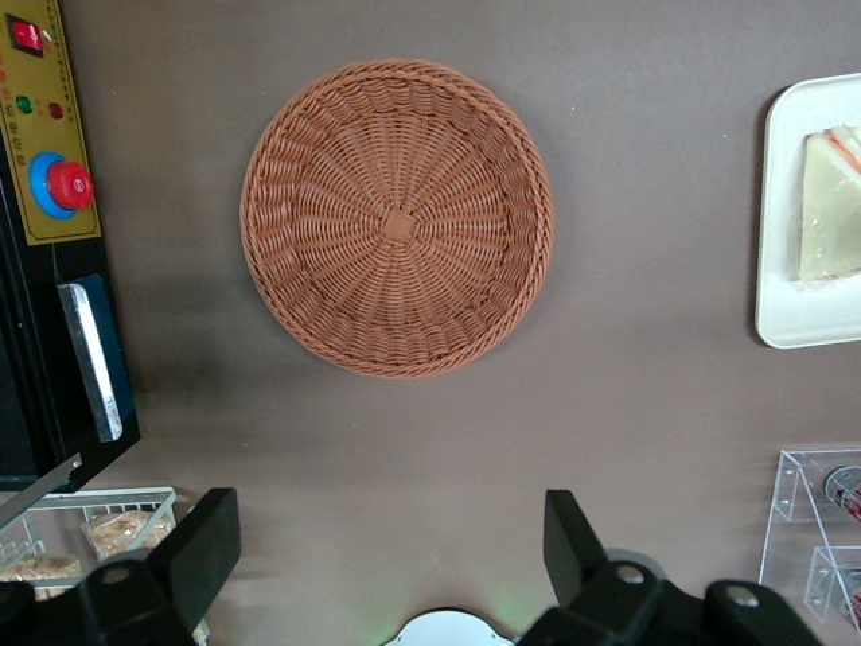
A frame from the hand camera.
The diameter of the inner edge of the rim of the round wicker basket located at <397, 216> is 27 centimetres.
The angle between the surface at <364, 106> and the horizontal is 58°.
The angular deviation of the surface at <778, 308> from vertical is 89°.
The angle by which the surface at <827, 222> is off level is 1°.
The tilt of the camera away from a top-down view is 17°.
